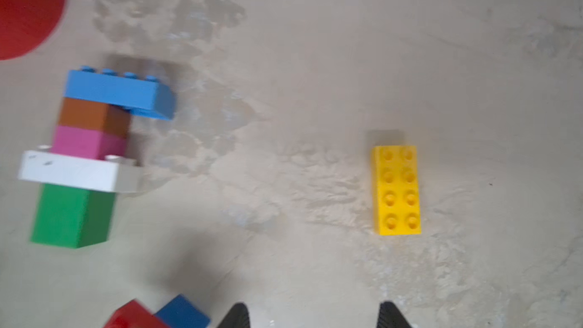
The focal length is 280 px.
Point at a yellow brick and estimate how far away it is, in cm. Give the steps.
Pixel: (395, 187)
Edges: (373, 191), (417, 188)
Size in the image = sqrt((417 - 373)**2 + (191 - 188)**2) = 44 px
Real size ~ 3.5 cm
Distance = focal length * real size / size in the image = 280 * 3.5 / 44 = 22.3 cm
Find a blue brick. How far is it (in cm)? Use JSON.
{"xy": [184, 318], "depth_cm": 20.7}
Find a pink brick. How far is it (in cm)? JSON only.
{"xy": [89, 144], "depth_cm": 20.3}
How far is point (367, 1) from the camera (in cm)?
26.3
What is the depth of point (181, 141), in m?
0.239
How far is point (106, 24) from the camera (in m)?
0.248
